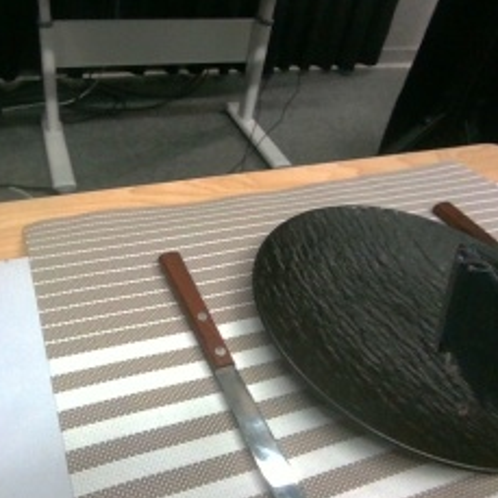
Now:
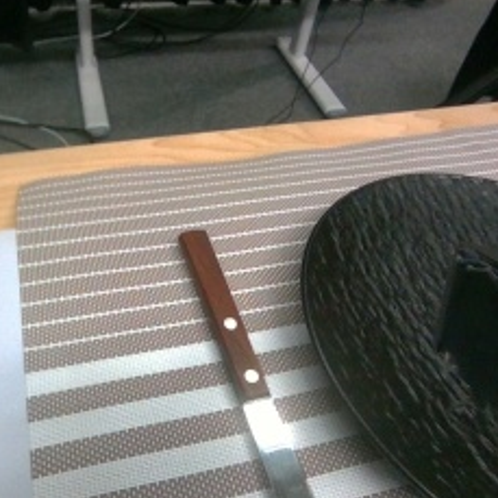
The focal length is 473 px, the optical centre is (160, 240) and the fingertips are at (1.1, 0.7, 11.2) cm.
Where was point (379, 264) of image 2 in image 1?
[310, 271]
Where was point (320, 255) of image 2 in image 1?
[266, 265]
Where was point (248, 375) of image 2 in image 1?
[217, 350]
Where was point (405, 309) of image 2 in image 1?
[331, 302]
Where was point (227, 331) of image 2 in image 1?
[200, 322]
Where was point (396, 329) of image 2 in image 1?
[325, 316]
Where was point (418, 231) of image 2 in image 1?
[339, 248]
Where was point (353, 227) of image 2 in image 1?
[290, 245]
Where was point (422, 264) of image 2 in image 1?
[343, 271]
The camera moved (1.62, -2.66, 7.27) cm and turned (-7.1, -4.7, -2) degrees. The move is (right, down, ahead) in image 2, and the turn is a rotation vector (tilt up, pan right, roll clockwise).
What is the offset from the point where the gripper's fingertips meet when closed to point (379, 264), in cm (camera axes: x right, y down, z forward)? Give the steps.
Match in image 1: (310, 271)
Lens distortion: small
Corrected for the turn = (310, 271) rotated by (7.1, 4.7, 2) degrees = (354, 218)
Parallax in y = 218 − 264 = -46 px
Pixels from centre = 218 − 240 = -22 px
Depth = (focal length × move down − pixels from centre × move ahead) / parallax = (473 × (-2.66) − (-22) × 7.27) / (-46) = (-1258.18 − (-159.94)) / (-46) = -1098.24 / (-46) = 23.9 cm
Right of the camera = (x − centre x) × depth / focal length = (379 − 160) × 23.9 / 473 = 11.1 cm
Down from the camera = (y − centre y) × depth / focal length = (264 − 240) × 23.9 / 473 = 1.2 cm
From the fingertips = (right, down, depth) − fingertips = (11.1, 1.2, 23.9) − (1.1, 0.7, 11.2) = (10.0, 0.5, 12.7) cm
If I closed now, would that point be between the fingertips? no
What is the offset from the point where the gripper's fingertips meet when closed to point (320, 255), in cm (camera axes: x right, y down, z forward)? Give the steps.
Match in image 1: (266, 265)
Lens distortion: small
Corrected for the turn = (266, 265) rotated by (7.1, 4.7, 2) degrees = (308, 211)
Parallax in y = 211 − 255 = -44 px
Pixels from centre = 211 − 240 = -29 px
Depth = (focal length × move down − pixels from centre × move ahead) / parallax = (473 × (-2.66) − (-29) × 7.27) / (-44) = (-1258.18 − (-210.83)) / (-44) = -1047.35 / (-44) = 23.8 cm
Right of the camera = (x − centre x) × depth / focal length = (320 − 160) × 23.8 / 473 = 8.1 cm
Down from the camera = (y − centre y) × depth / focal length = (255 − 240) × 23.8 / 473 = 0.8 cm
From the fingertips = (right, down, depth) − fingertips = (8.1, 0.8, 23.8) − (1.1, 0.7, 11.2) = (7.0, 0.1, 12.6) cm
If I closed now, would that point be between the fingertips? no
